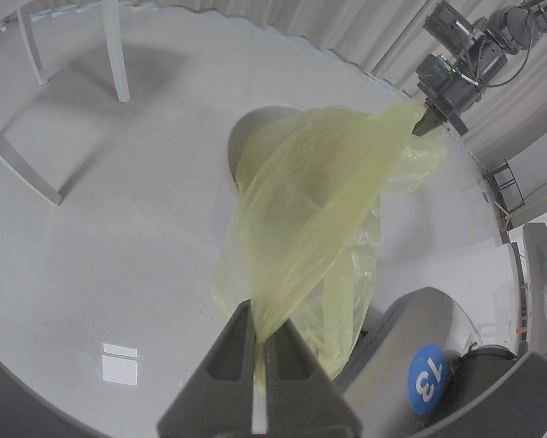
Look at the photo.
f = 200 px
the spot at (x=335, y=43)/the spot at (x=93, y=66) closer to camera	spot at (x=93, y=66)
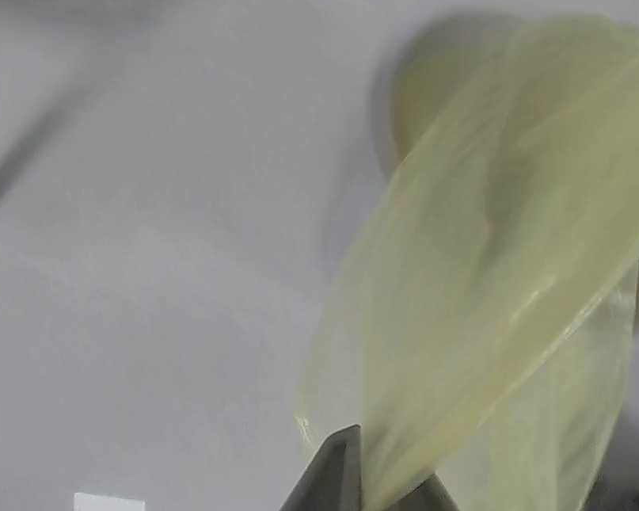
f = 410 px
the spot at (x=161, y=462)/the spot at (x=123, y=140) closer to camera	spot at (x=161, y=462)
